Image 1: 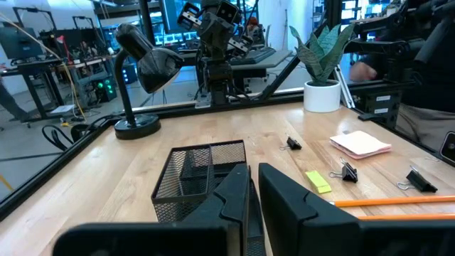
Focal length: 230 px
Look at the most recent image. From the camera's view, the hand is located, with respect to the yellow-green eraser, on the left.
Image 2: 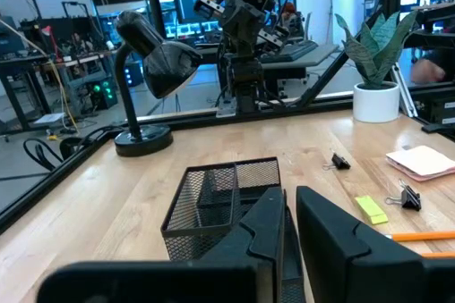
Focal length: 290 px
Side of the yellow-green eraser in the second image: right.
